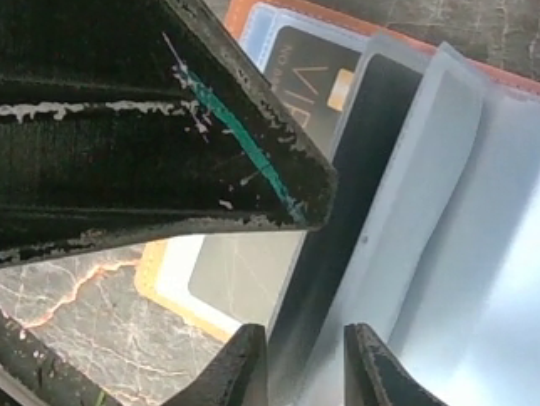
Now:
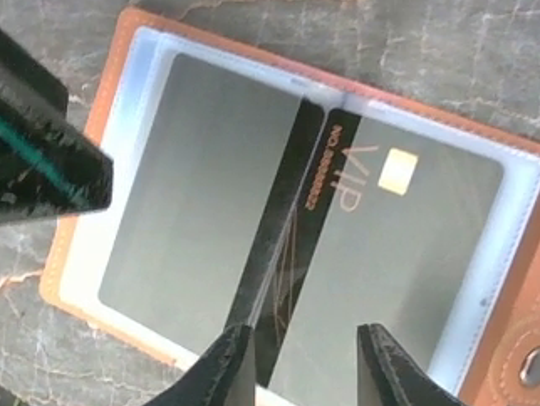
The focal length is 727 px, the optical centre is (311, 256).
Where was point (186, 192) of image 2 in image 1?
hidden
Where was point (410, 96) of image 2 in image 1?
out of view
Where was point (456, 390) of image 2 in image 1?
out of view
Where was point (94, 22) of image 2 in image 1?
out of view
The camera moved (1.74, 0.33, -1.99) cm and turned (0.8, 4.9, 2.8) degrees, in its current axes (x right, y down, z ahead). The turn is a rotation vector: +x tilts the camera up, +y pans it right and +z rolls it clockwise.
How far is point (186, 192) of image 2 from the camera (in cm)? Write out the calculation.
Match in image 1: hidden, so can't triangulate
Estimated depth ≈ 22.4 cm
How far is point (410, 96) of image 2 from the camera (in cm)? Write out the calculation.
Match in image 1: out of view, so can't triangulate
Estimated depth ≈ 20.8 cm
